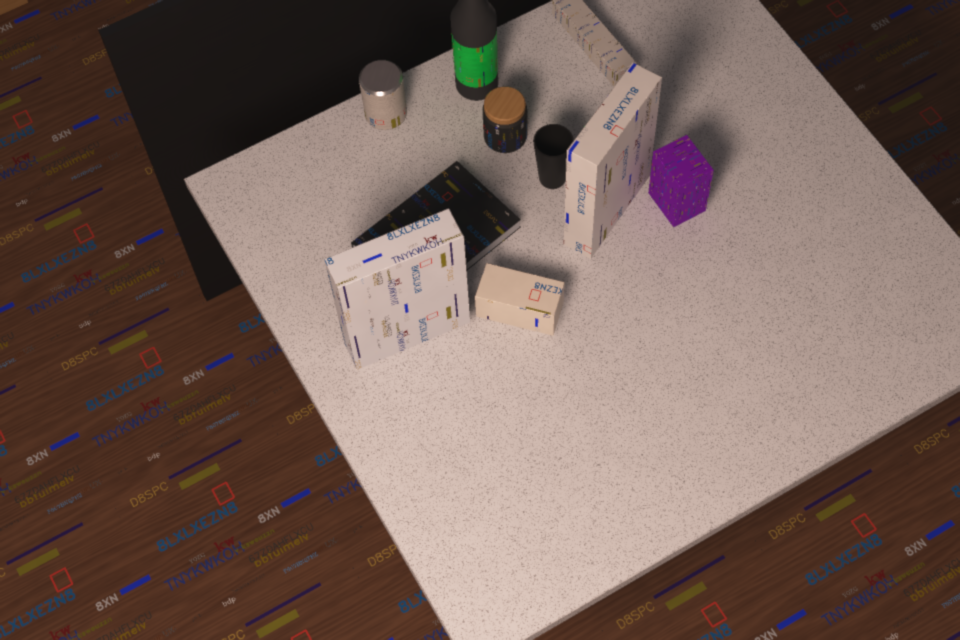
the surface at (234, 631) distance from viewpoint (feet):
10.4
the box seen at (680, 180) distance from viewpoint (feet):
8.2
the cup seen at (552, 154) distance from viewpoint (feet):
8.6
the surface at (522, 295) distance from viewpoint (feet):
8.1
